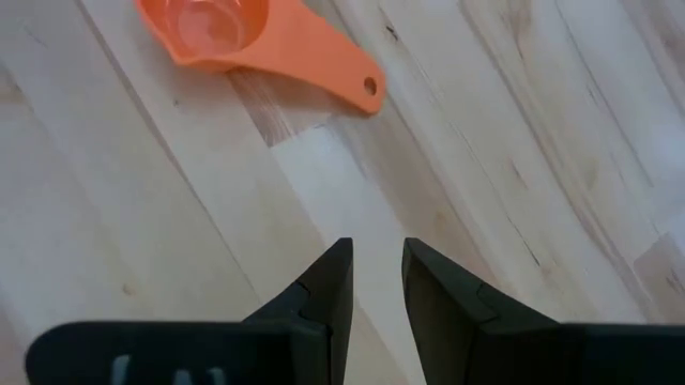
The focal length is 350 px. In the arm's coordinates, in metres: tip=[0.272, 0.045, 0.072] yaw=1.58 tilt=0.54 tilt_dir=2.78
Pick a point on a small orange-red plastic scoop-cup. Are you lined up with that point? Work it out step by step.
Small orange-red plastic scoop-cup: pixel (264, 35)
Where the gripper would land: (335, 249)
Offset right in the picture ~ -0.040 m
Offset up in the picture ~ 0.102 m
Picture right, in the arm's axes = (cos(yaw), sin(yaw)) = (cos(1.58), sin(1.58)) = (-0.009, 1.000)
Picture up, in the arm's axes = (-sin(yaw), cos(yaw)) = (-1.000, -0.009)
Move = offset right * picture right + offset up * picture up = -0.040 * (-0.009, 1.000) + 0.102 * (-1.000, -0.009) = (-0.102, -0.041) m
Goal = tip + move = (0.272, 0.045) + (-0.102, -0.041) = (0.170, 0.004) m
Distance to move = sqrt((-0.102)**2 + (-0.041)**2) = 0.110 m
Lined up (within 0.02 m)? 0.110 >= 0.02, so no
